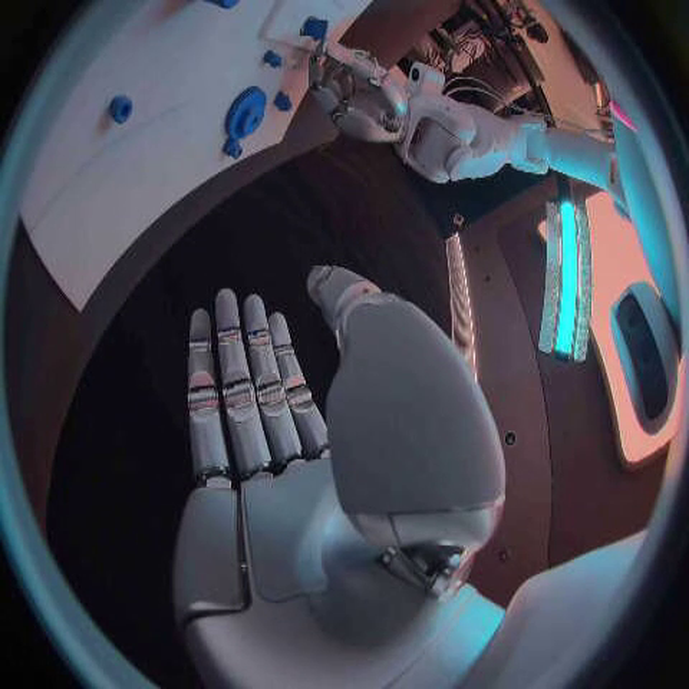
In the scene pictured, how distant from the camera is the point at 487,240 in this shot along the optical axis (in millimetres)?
1835

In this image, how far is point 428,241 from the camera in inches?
73.63

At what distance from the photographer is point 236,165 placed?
247mm

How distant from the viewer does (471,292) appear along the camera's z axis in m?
1.80

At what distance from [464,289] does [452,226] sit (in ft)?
3.06

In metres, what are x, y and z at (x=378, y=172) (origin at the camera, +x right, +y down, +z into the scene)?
(0.344, -1.198, 1.430)

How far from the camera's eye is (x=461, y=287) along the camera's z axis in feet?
6.29

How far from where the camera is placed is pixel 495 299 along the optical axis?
5.130 ft

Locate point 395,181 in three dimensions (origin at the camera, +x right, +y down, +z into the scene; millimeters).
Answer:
(563, -1295, 1630)

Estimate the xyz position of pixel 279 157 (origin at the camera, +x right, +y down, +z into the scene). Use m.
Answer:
(-0.140, -0.350, 0.362)

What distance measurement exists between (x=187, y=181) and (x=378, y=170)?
5.771 ft

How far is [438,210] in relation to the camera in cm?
217.0

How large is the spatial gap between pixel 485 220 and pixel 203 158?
3006 millimetres

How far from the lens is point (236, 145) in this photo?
18.0 centimetres

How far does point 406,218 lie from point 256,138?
1.72 metres

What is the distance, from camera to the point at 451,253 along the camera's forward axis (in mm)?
2206

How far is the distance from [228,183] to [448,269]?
251.5cm

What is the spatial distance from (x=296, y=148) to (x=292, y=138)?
70mm
